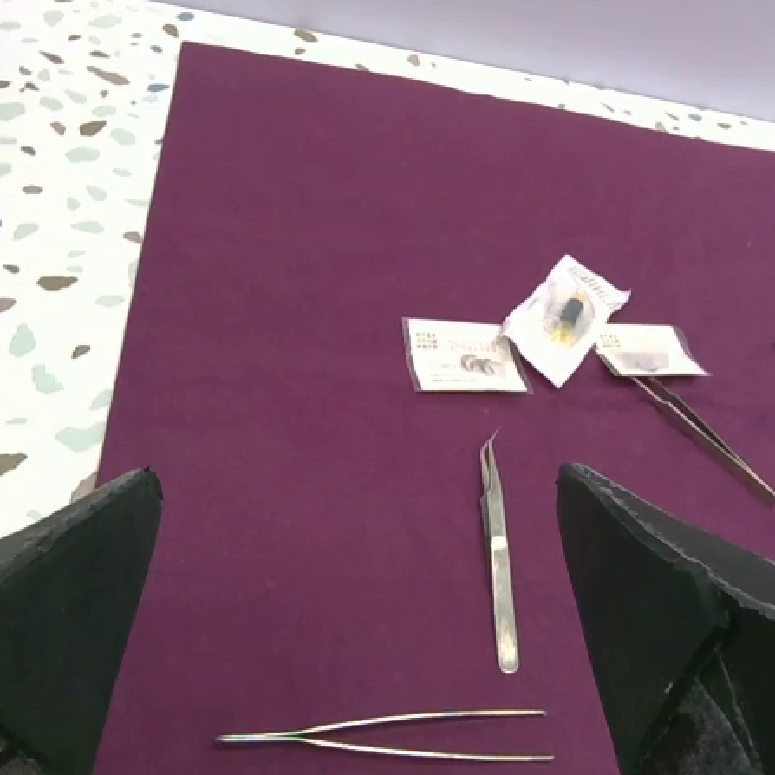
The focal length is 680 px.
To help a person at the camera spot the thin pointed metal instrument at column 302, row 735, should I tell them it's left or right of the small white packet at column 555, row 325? Left.
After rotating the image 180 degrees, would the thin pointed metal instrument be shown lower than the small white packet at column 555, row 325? No.
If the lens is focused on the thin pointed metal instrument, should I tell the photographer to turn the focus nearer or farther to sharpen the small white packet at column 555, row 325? Farther.
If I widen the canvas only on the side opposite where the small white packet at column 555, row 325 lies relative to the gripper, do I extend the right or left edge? Left.
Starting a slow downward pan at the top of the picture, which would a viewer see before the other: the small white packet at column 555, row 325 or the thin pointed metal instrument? The small white packet.
